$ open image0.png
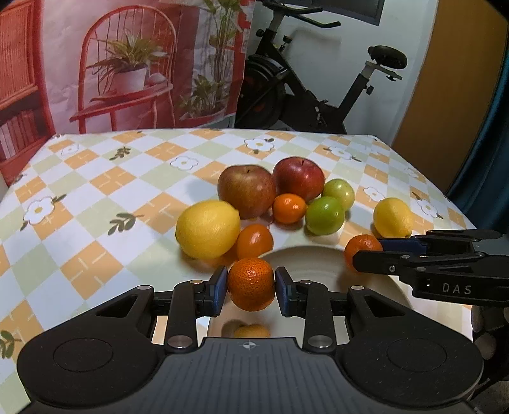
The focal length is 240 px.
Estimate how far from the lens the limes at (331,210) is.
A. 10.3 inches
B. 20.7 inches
A
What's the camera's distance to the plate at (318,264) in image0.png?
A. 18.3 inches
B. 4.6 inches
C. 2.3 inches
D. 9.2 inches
D
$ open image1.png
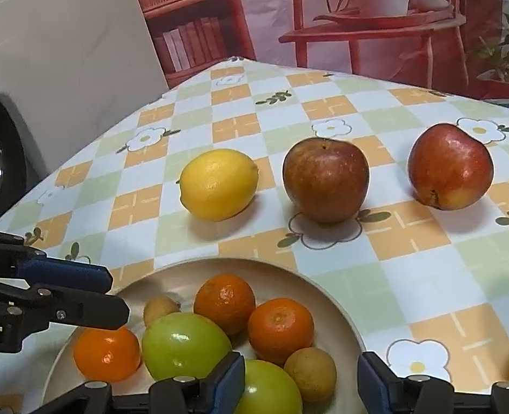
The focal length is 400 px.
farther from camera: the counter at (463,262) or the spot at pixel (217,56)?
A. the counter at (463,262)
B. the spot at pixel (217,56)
B
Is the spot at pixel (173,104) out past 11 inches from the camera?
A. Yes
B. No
A
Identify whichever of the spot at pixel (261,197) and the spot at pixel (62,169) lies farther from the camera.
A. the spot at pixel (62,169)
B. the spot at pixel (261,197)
A
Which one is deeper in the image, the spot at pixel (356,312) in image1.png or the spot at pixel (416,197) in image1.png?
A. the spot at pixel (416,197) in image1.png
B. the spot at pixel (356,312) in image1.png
A
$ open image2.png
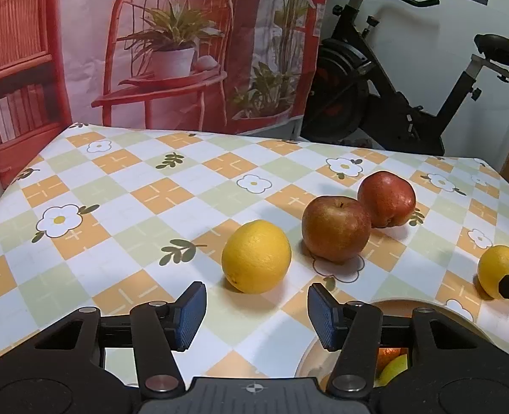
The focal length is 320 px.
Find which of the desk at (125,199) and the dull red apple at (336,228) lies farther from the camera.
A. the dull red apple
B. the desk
B
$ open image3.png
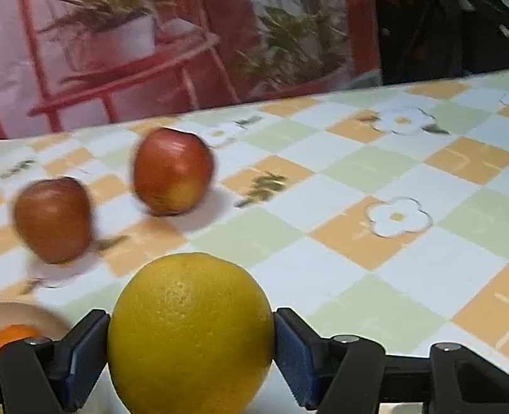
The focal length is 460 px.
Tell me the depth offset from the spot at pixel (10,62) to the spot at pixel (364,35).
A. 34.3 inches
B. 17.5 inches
B
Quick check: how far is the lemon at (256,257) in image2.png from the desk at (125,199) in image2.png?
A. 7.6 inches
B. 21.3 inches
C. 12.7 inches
A
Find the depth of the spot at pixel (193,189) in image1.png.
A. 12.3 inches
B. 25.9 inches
A
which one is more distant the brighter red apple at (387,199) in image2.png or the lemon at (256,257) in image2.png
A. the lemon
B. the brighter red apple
B
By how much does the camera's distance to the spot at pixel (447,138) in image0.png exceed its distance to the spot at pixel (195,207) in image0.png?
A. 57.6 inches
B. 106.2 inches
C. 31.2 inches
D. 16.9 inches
D
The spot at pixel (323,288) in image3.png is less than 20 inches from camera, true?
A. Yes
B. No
A
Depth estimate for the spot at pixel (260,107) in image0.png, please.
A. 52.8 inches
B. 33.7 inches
A
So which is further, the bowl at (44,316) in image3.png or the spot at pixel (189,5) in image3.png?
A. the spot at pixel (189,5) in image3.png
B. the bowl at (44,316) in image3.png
A
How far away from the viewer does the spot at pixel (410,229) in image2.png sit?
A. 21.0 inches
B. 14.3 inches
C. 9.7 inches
B
